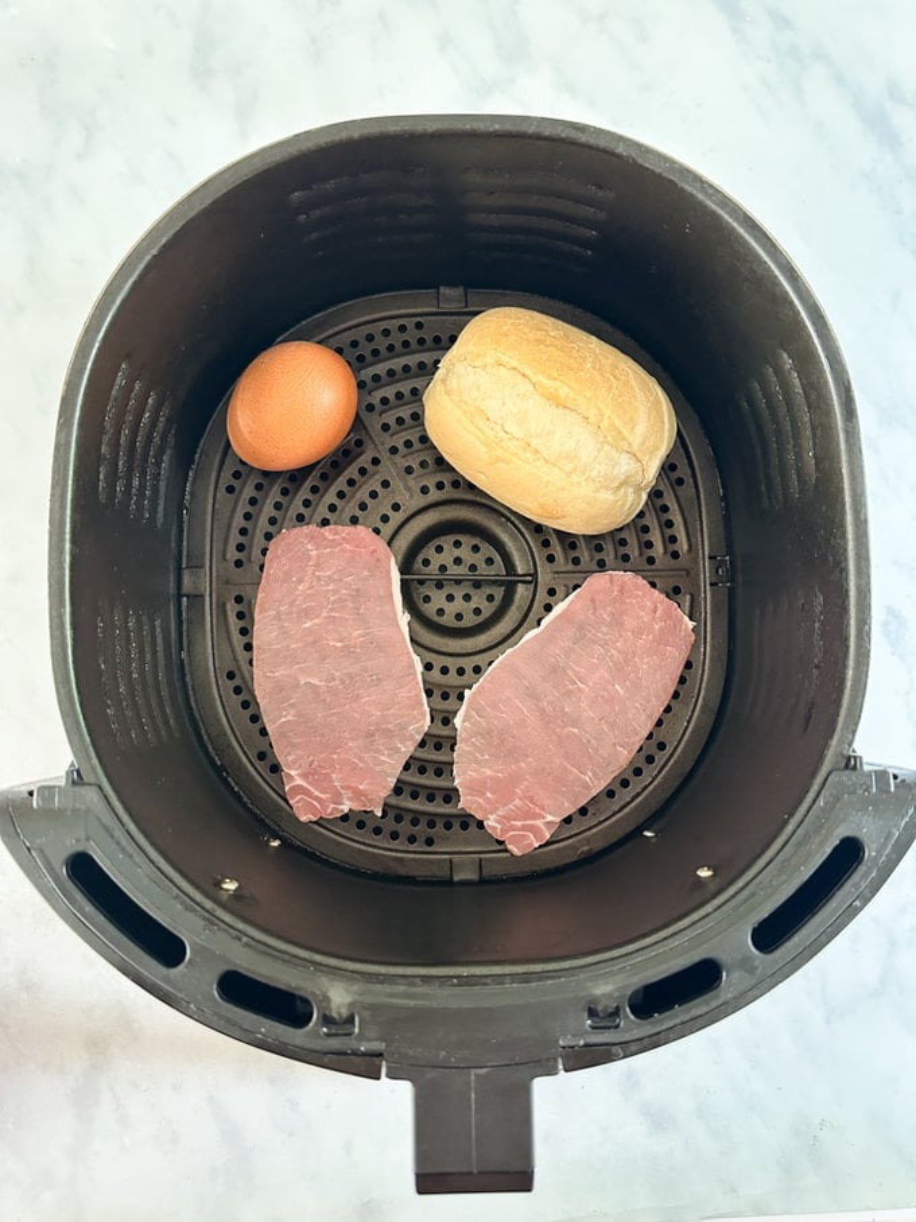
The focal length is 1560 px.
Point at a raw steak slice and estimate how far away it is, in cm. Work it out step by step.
Position in the image: (336, 668)
Endpoints: (322, 528), (349, 809)
Size in the image = sqrt((349 - 322)^2 + (809 - 528)^2) = 282 px
Physical size: about 10.7 cm
Distance from the camera = focal length * physical size / size in the image = 1560 * 10.7 / 282 = 59.2 cm
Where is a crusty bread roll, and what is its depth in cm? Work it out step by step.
Position in the image: (550, 419)
Endpoints: (445, 357), (652, 481)
Size in the image = sqrt((652 - 445)^2 + (481 - 357)^2) = 241 px
Physical size: about 8.9 cm
Distance from the camera = focal length * physical size / size in the image = 1560 * 8.9 / 241 = 57.6 cm
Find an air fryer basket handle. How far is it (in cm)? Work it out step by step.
Position in the image: (473, 1127)
Endpoints: (451, 1066), (495, 1191)
Size in the image = sqrt((495 - 451)^2 + (1191 - 1066)^2) = 133 px
Physical size: about 4.1 cm
Distance from the camera = focal length * physical size / size in the image = 1560 * 4.1 / 133 = 48.1 cm
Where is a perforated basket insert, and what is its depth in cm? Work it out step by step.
Position in the image: (445, 594)
Endpoints: (287, 336), (618, 837)
Size in the image = sqrt((618 - 287)^2 + (837 - 336)^2) = 600 px
Physical size: about 23.6 cm
Distance from the camera = focal length * physical size / size in the image = 1560 * 23.6 / 600 = 61.4 cm
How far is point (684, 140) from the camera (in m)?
0.67
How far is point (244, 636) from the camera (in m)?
0.61
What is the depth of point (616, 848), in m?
0.60
